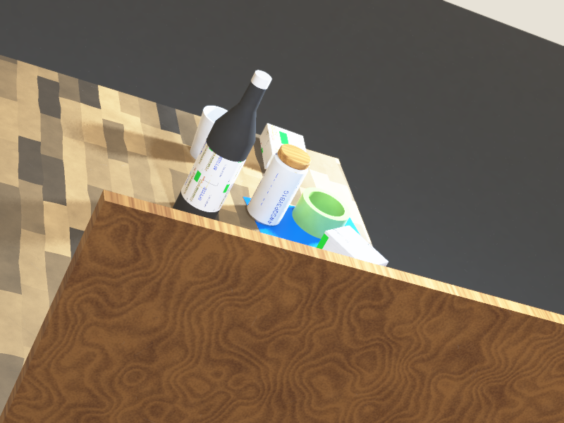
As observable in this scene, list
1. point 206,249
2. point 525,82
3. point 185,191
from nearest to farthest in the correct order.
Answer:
point 206,249, point 185,191, point 525,82

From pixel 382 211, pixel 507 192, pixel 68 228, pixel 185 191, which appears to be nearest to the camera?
pixel 68 228

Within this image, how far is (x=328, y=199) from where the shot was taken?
2365mm

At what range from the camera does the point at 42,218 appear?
196.8cm

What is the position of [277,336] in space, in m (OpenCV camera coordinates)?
(-0.005, 0.145, 1.428)

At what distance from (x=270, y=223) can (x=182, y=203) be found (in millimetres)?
196

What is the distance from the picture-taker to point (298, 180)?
221.1cm

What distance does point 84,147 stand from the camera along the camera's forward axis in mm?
2200

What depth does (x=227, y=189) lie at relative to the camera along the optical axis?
212.0cm

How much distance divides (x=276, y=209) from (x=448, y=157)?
319.5 centimetres

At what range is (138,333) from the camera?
54.62 inches

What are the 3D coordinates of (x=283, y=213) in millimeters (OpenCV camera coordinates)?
(2, 3, 2254)

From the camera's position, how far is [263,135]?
251.5 cm

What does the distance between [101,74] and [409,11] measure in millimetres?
2640

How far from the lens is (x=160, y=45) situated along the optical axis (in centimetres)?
496.5

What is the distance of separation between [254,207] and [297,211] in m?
0.106

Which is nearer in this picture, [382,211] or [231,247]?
[231,247]

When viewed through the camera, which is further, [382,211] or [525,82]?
[525,82]

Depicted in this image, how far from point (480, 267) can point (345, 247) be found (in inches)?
109.07

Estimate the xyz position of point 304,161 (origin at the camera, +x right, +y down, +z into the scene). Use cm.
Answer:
(4.1, -8.9, 220.3)

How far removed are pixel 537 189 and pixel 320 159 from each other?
3102mm

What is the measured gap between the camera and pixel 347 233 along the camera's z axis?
198.3 cm
